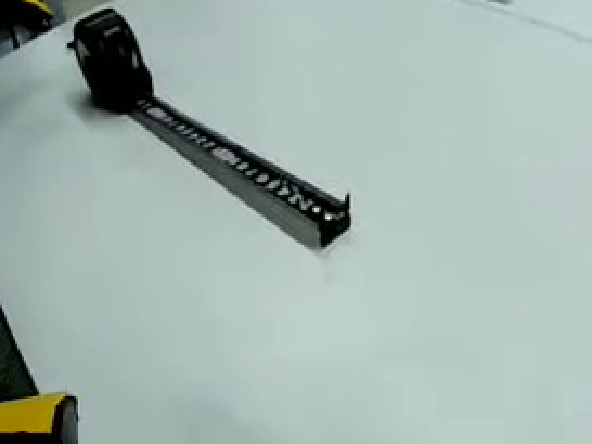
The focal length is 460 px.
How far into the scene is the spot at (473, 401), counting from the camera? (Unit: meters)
Approx. 0.172 meters.
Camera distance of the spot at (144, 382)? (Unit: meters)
Approx. 0.198 meters.
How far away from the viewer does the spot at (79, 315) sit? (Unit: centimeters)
Approx. 22.7 centimeters.
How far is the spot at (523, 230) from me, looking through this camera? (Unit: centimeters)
Approx. 22.6 centimeters.
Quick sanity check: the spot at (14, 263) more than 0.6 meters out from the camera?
No.
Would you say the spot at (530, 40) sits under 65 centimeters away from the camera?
Yes.
